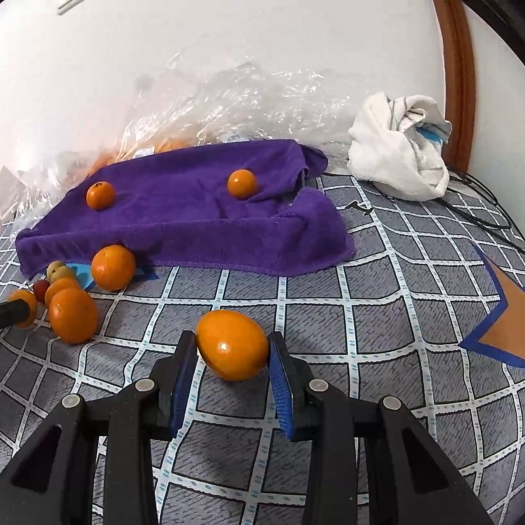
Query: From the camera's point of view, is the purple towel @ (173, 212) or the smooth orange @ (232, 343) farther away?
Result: purple towel
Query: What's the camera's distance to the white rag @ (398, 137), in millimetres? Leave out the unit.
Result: 189
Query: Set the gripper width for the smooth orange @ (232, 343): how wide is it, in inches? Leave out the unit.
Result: 1.2
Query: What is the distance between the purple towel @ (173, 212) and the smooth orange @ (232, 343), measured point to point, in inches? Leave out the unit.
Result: 7.6
